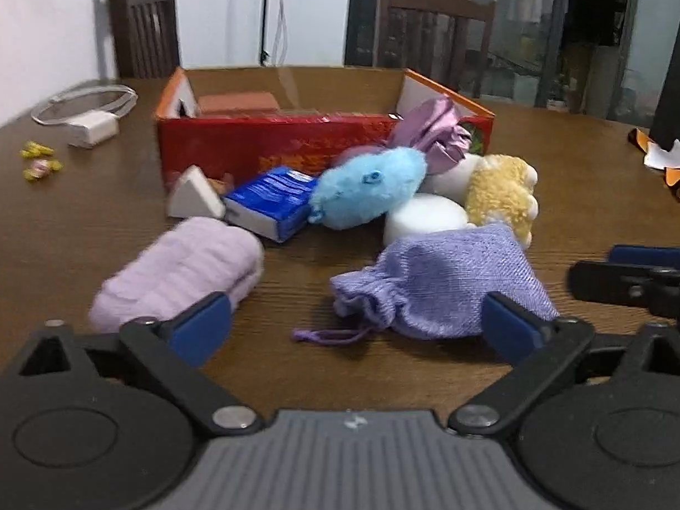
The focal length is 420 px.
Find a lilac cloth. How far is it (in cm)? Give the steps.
Pixel: (425, 288)
Edge pixels: (412, 235), (428, 339)
Apparent size = √((428 - 412)² + (339 - 235)²) = 105 px
Actual size ≈ 5.9 cm
Depth = focal length · actual size / apparent size = 420 · 5.9 / 105 = 23.6 cm
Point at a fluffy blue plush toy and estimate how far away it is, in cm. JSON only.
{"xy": [360, 190], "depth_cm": 26.9}
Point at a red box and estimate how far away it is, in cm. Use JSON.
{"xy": [314, 99], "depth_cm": 57.3}
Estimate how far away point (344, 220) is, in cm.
28.5
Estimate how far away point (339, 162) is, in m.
0.35
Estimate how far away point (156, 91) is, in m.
0.65
